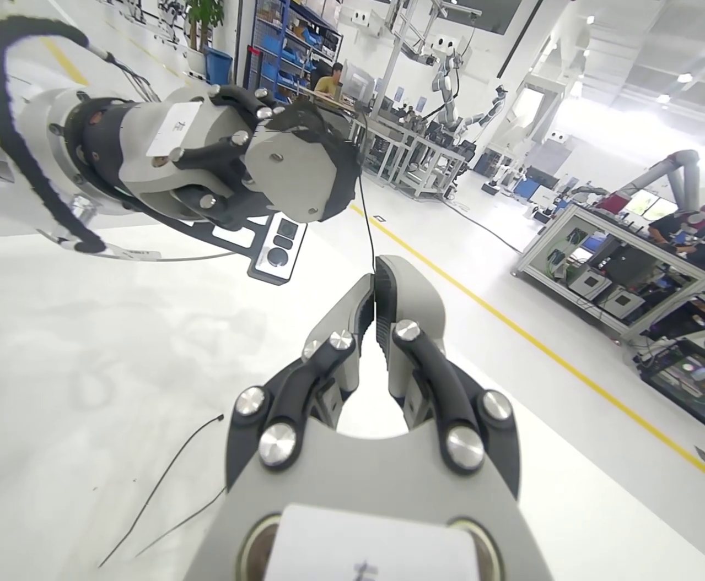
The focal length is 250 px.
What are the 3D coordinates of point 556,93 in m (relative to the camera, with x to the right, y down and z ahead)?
(3.826, -3.676, 3.970)

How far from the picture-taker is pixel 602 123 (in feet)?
12.99

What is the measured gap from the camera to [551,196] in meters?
4.54

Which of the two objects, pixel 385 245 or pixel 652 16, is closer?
pixel 385 245

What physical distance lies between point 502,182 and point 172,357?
6.70 m

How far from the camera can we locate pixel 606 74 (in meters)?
3.75

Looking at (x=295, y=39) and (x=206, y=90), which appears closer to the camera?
(x=206, y=90)

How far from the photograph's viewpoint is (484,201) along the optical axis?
4.88m

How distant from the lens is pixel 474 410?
0.07 meters

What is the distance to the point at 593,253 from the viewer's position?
7.853 ft

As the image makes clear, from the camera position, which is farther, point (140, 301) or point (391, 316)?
point (140, 301)

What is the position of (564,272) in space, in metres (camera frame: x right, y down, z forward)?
(2.383, -0.207, 2.525)

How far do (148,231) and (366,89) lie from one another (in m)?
4.45

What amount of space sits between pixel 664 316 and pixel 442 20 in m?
5.12

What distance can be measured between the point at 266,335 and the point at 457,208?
4.51 m

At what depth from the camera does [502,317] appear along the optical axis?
196.7cm

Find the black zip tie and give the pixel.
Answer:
[366,213]

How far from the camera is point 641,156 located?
143.93 inches
